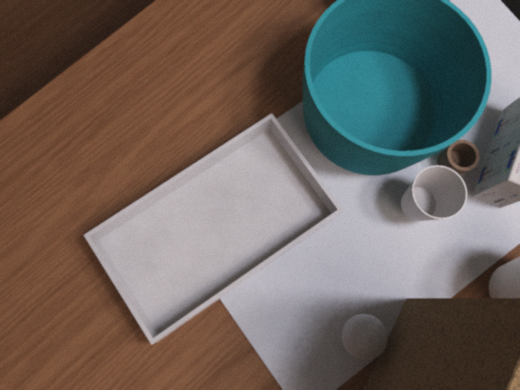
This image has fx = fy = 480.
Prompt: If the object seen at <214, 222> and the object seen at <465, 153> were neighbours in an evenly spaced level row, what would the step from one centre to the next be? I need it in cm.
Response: Approx. 24.6 cm.

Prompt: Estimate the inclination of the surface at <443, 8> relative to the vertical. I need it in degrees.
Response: Approx. 3 degrees.

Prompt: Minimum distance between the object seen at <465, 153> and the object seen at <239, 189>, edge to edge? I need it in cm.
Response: Approx. 11.5 cm.

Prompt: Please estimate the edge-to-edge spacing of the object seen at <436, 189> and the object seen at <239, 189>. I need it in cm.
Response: Approx. 6.0 cm.

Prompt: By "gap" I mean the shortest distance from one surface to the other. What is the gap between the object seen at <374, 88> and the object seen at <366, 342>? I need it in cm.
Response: Approx. 13.3 cm.

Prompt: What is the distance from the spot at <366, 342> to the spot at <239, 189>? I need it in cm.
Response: Approx. 18.4 cm.

